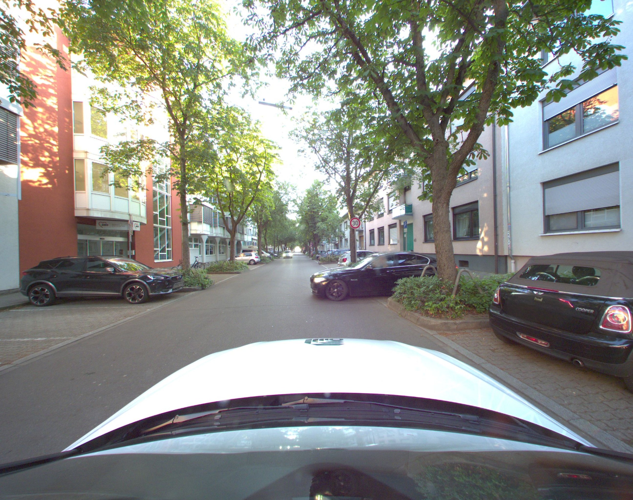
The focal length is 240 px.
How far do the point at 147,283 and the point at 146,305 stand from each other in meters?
0.66

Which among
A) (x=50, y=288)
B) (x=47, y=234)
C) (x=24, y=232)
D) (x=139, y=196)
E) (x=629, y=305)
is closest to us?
(x=629, y=305)

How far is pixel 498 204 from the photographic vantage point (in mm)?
10597

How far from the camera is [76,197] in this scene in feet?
38.9

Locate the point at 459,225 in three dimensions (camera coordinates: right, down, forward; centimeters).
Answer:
(819, -137, 1396)

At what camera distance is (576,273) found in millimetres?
2841

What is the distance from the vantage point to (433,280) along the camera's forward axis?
548 centimetres

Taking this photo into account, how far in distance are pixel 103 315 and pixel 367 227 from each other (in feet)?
90.7

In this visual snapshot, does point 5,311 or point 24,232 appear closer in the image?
point 5,311

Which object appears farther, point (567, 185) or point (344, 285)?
point (567, 185)

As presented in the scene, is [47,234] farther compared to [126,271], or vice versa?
[47,234]

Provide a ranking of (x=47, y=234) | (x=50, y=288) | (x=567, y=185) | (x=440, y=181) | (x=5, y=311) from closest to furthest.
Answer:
(x=440, y=181) < (x=5, y=311) < (x=50, y=288) < (x=567, y=185) < (x=47, y=234)

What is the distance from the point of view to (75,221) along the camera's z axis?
11.8m

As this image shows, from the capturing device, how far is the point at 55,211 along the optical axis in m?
10.8

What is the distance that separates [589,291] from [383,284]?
4.91 meters

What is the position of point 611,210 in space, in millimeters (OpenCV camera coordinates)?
(8580, -1102, 6989)

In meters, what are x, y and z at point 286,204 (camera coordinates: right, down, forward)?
(-4.49, -5.71, 30.81)

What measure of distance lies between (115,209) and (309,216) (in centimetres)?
2736

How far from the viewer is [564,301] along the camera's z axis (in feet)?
8.92

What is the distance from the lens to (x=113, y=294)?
757 centimetres

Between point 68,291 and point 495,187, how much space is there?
54.1 feet

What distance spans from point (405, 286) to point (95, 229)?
1942 cm

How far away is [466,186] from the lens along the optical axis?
12.6 meters
